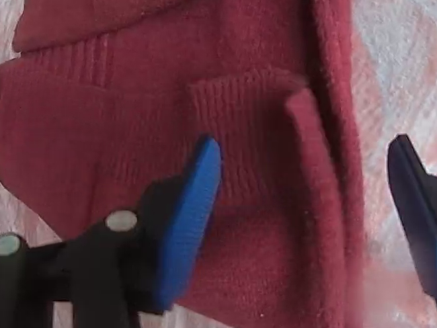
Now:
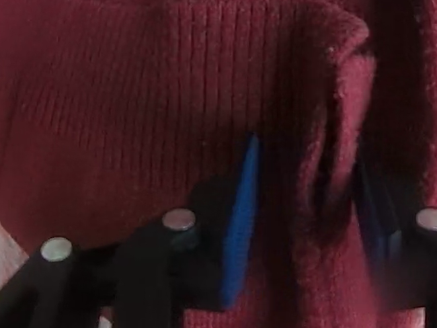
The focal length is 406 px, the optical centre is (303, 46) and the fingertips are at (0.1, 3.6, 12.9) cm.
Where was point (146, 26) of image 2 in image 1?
[180, 103]
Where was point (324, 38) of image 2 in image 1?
[282, 90]
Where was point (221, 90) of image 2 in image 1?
[228, 128]
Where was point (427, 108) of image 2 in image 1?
[336, 117]
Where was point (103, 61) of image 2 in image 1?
[156, 131]
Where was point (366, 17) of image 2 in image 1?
[304, 74]
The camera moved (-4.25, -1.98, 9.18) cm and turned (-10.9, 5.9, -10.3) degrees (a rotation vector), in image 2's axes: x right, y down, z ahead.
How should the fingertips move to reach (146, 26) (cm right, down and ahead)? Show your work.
In image 1: (180, 103)
Lens distortion: too large to triangulate
Depth by eye ≈ 15.7 cm
Right of the camera ≈ -6.4 cm
Down from the camera ≈ -0.9 cm
From the fingertips = (right, down, depth) − fingertips = (-6.4, -0.9, 15.7) − (0.1, 3.6, 12.9) = (-6.5, -4.5, 2.8) cm
Between the fingers? no
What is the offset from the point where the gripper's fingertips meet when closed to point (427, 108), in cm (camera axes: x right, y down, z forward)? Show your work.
In image 1: (336, 117)
Lens distortion: small
With the camera's turn undone = (336, 117) rotated by (10.9, -5.9, 10.3) degrees = (288, 40)
Shift in x = 288 − 427 = -139 px
Pixels from centre = 288 − 303 = -15 px
Depth = (focal length × move right − pixels from centre × move ahead) / shift = (406 × (-4.25) − (-15) × 9.18) / (-139) = (-1725.5 − (-137.7)) / (-139) = -1587.8 / (-139) = 11.4 cm
Right of the camera = (x − centre x) × depth / focal length = (427 − 303) × 11.4 / 406 = 3.5 cm
Down from the camera = (y − centre y) × depth / focal length = (108 − 46) × 11.4 / 406 = 1.7 cm
From the fingertips = (right, down, depth) − fingertips = (3.5, 1.7, 11.4) − (0.1, 3.6, 12.9) = (3.4, -1.9, -1.5) cm
Between the fingers? no
